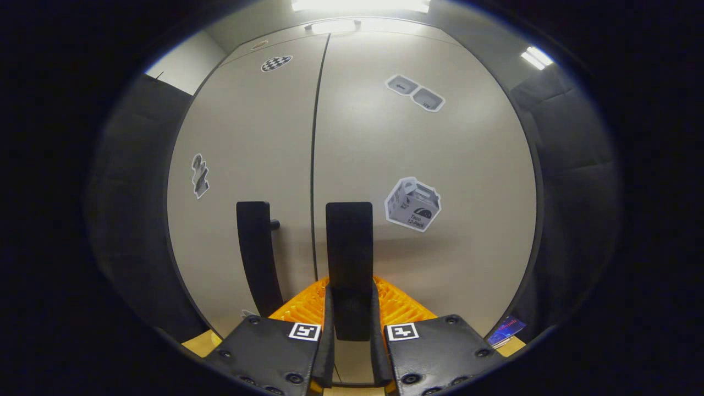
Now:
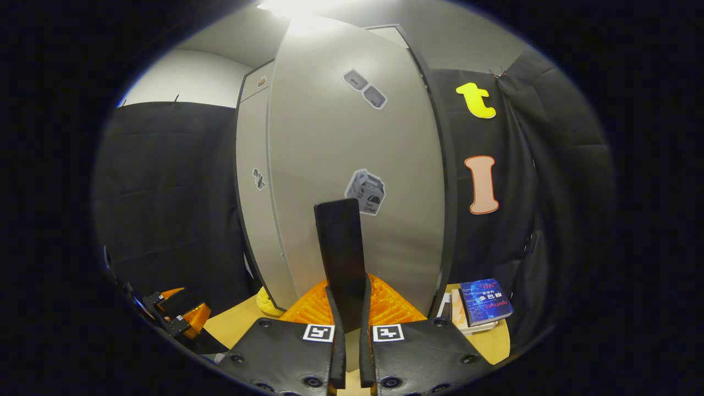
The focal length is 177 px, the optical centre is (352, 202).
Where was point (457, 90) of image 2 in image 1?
hidden
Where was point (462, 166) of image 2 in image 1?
hidden
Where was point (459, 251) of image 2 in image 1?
hidden
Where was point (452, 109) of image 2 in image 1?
hidden
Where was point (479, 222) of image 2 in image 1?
hidden
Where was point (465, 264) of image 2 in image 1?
hidden
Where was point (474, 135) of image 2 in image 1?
hidden
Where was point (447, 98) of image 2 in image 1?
hidden
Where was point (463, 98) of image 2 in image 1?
hidden
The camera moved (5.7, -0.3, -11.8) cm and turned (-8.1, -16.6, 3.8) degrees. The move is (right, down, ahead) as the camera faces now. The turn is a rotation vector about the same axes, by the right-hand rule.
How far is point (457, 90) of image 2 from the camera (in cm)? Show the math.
Same point in image 1: hidden, so can't triangulate
Depth ≈ 65.1 cm
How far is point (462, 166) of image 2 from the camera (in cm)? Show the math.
Same point in image 1: hidden, so can't triangulate
Depth ≈ 71.2 cm
